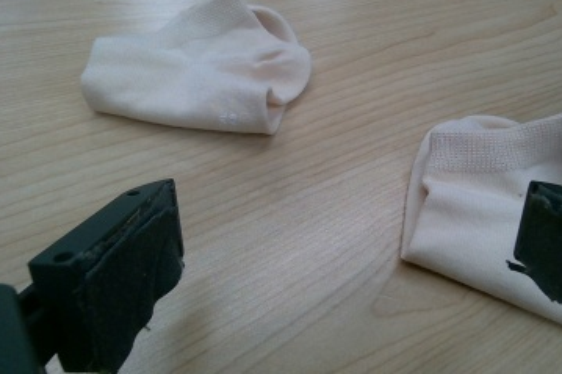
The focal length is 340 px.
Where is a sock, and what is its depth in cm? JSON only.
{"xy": [210, 74], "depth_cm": 15.4}
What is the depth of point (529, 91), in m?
0.20
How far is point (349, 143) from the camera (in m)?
0.16
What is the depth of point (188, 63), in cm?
15.9
